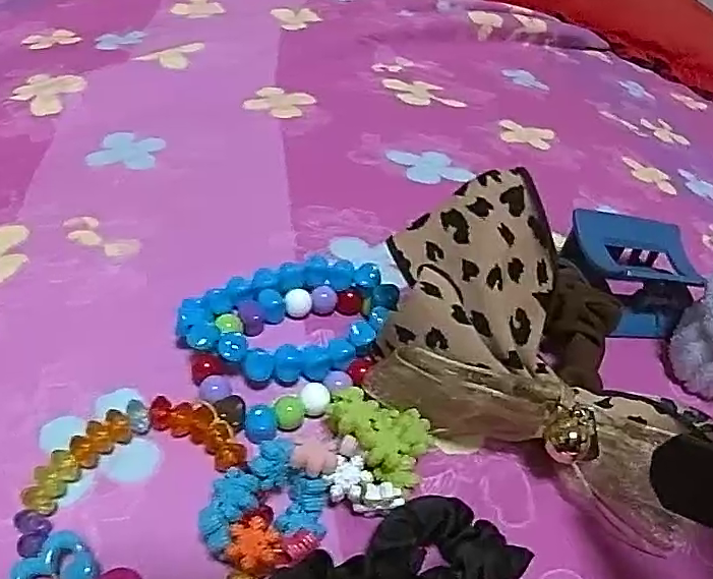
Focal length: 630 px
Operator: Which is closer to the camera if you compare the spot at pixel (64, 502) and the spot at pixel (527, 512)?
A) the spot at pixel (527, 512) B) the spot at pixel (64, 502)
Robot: B
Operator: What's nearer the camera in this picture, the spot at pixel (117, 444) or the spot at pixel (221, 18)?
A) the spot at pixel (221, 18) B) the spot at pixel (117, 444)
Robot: B
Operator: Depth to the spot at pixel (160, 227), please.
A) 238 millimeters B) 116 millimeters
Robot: A
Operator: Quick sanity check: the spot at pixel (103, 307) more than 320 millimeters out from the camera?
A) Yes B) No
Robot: B
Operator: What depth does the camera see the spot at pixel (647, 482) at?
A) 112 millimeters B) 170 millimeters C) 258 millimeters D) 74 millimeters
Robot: B
